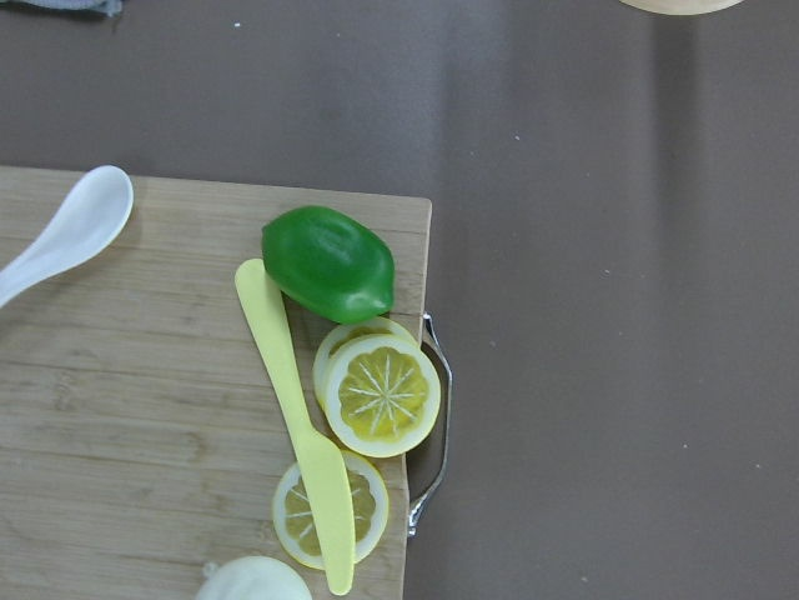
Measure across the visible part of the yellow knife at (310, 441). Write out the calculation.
Real span ≈ 16.9 cm
Opposite edges: (254, 259), (352, 577)
Span in pixels = √((352 − 254)² + (577 − 259)²) = 333 px
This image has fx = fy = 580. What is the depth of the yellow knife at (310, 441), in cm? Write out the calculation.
Distance from the camera = focal length × real span / span in pixels = 580 × 16.9 / 333 = 29.4 cm
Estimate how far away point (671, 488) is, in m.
0.308
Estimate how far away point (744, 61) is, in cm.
33.9
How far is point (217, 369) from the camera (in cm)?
30.8
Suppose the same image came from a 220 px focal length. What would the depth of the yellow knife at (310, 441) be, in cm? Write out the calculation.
Distance from the camera = focal length × real span / span in pixels = 220 × 16.9 / 333 = 11.2 cm
